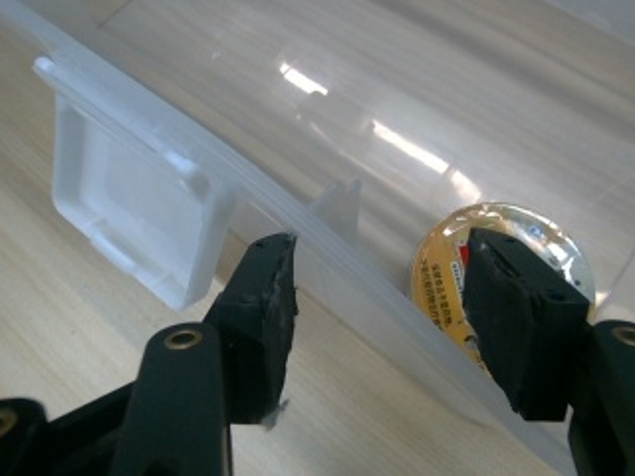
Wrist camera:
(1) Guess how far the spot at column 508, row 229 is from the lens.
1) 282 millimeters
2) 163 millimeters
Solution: 2
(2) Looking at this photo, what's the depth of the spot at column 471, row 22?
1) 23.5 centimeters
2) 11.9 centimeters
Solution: 1
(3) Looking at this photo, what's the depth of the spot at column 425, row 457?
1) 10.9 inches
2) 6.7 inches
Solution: 2
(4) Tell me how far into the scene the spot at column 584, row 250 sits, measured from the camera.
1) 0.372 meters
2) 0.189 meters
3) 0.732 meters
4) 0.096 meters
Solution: 2
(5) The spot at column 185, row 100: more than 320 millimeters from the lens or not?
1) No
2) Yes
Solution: 1
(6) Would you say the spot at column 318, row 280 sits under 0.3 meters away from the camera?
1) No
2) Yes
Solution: 2
